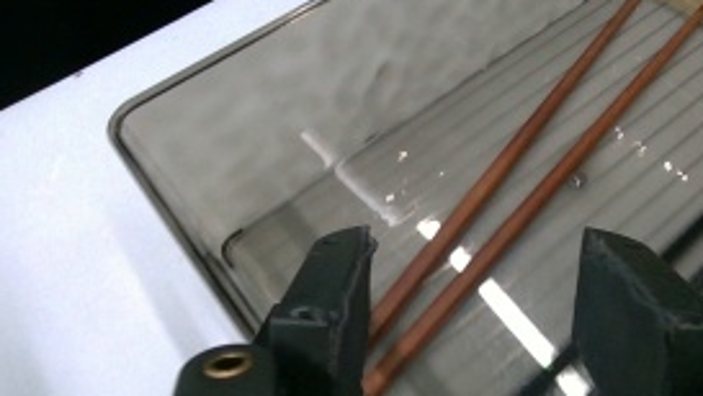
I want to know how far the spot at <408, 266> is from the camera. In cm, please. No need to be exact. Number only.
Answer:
21
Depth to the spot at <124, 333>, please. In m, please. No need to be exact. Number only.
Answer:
0.22
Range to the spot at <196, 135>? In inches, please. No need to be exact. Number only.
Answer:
8
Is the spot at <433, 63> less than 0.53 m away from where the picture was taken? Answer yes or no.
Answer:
yes
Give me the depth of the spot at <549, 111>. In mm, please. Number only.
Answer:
231
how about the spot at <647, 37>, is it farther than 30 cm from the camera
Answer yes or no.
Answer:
no
